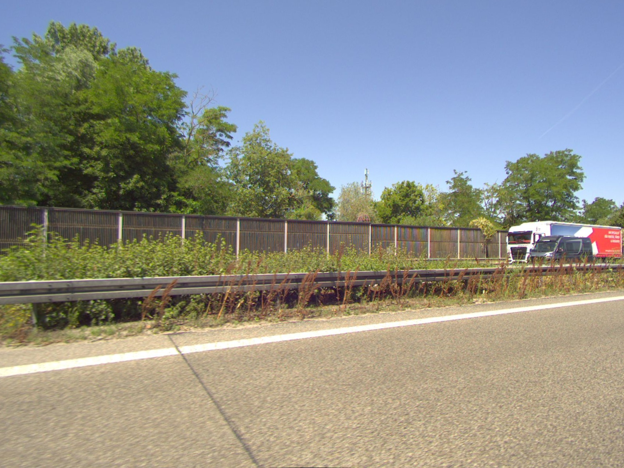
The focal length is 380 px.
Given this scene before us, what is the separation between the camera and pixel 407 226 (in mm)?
38187

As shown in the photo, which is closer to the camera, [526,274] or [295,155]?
[526,274]

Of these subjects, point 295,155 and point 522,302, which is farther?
point 295,155

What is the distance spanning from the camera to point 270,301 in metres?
7.88

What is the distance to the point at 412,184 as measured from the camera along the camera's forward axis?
45.7 meters

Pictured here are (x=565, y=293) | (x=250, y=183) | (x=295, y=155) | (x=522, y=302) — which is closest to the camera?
(x=522, y=302)

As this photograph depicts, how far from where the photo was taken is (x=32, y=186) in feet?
77.4

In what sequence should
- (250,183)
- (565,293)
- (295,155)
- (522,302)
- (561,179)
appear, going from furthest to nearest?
(561,179)
(295,155)
(250,183)
(565,293)
(522,302)

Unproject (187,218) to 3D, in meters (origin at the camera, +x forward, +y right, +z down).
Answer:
(27.26, -8.79, -1.01)

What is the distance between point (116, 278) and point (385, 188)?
4763 centimetres

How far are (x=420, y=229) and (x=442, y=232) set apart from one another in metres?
2.85

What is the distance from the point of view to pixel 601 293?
10.6 metres

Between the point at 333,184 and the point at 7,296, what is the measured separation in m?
36.5

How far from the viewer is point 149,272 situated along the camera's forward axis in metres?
6.50

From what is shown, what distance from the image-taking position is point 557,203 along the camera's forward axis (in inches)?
2067

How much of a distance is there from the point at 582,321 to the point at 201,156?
32.3 meters

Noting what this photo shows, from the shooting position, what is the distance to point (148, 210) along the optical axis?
1024 inches

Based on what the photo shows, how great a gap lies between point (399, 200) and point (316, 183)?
10456 mm

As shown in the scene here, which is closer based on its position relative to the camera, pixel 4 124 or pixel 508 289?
pixel 508 289

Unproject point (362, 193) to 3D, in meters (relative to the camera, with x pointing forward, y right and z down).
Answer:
(40.11, 5.30, -4.08)

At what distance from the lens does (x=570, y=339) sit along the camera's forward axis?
5631 millimetres

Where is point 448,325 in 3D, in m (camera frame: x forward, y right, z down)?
(6.22, 2.22, 1.43)

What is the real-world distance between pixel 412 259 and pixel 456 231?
33568 millimetres
